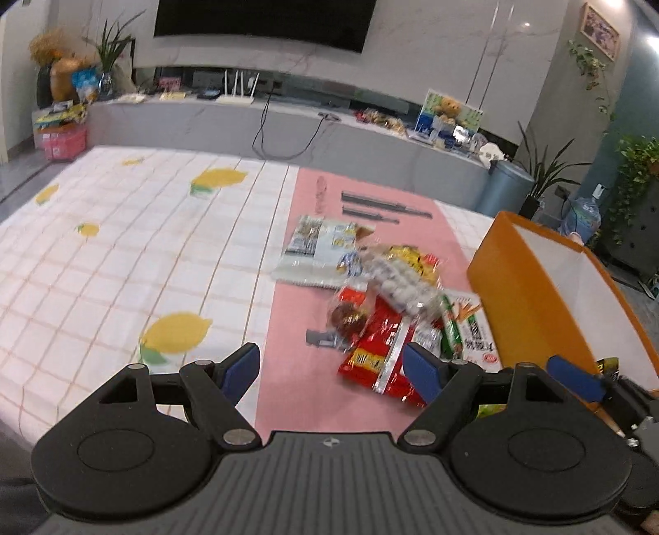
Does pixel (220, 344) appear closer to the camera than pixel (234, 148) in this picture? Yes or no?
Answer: yes
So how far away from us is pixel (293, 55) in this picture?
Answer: 134 cm
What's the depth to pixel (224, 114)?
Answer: 132 cm
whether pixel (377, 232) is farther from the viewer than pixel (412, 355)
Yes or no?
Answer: yes
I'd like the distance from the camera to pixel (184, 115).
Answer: 130 cm
